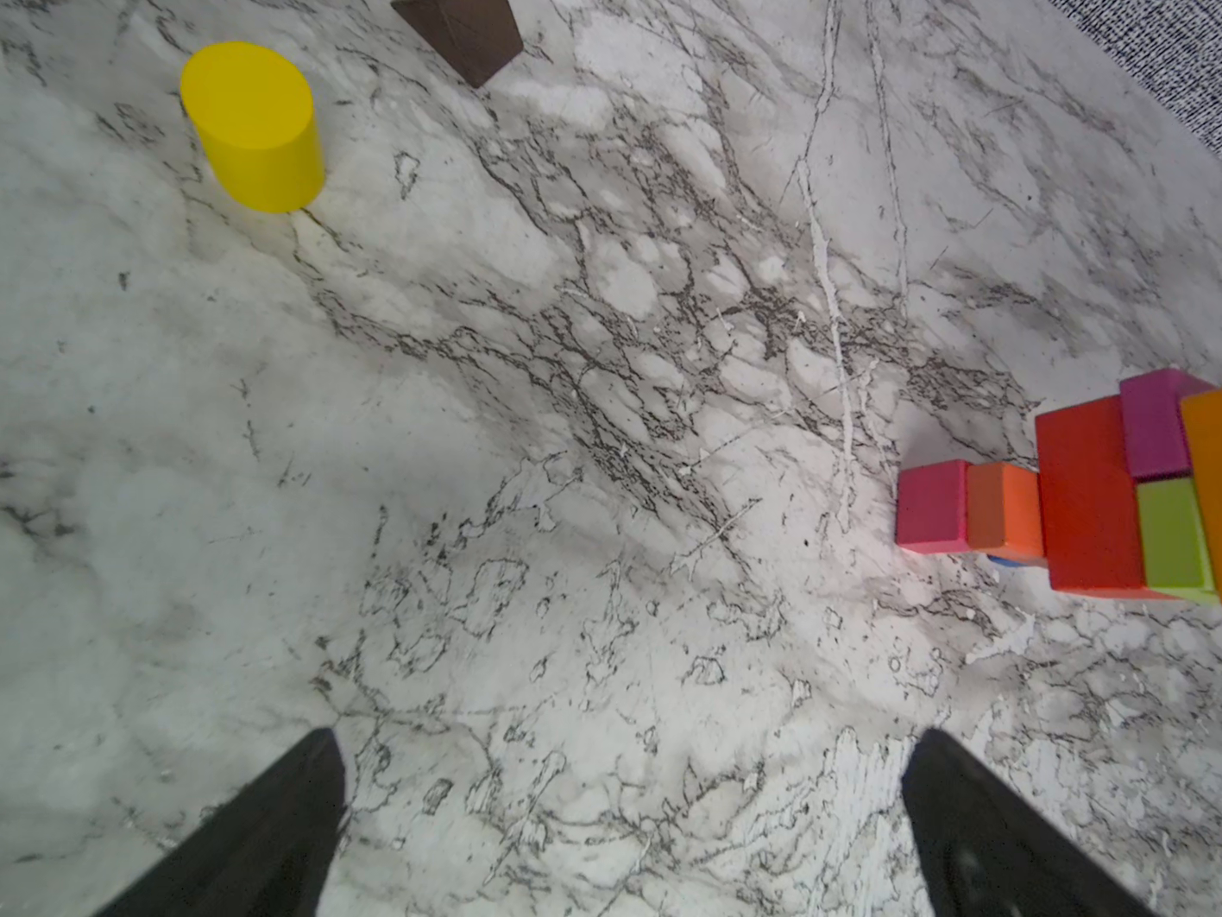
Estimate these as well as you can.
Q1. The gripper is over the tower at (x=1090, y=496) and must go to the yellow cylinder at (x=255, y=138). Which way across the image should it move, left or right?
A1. left

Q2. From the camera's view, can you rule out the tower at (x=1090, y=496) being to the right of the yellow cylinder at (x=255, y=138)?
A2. no

